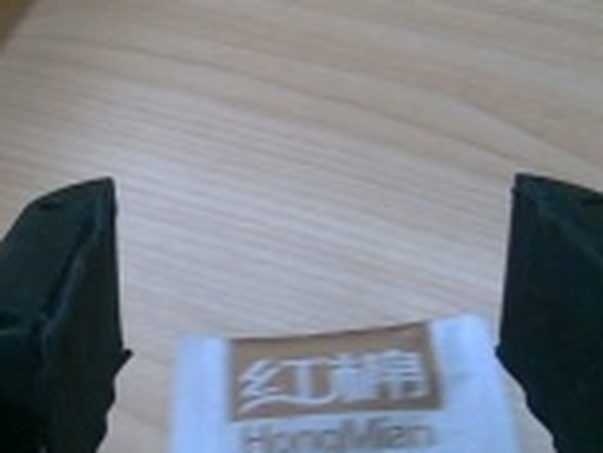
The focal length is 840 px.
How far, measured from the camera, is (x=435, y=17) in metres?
0.243

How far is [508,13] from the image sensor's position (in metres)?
0.242

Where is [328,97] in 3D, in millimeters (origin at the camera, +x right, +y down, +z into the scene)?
(7, -35, 228)

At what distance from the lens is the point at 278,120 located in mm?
224

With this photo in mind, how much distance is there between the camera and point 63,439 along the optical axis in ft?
0.243

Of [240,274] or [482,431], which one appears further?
[240,274]

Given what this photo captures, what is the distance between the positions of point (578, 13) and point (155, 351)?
152 millimetres

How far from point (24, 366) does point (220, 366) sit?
0.119m

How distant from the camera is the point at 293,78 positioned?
9.15 inches

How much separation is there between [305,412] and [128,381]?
40 millimetres

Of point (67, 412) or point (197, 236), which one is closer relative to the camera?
point (67, 412)

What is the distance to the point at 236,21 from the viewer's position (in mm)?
246

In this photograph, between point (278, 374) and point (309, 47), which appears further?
point (309, 47)

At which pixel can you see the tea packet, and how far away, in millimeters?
(339, 443), 176 millimeters

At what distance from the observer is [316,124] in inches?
8.77

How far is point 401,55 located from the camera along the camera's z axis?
0.235 m

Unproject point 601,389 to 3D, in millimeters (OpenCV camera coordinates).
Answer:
(28, 15, 82)

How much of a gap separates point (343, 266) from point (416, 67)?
0.220 feet
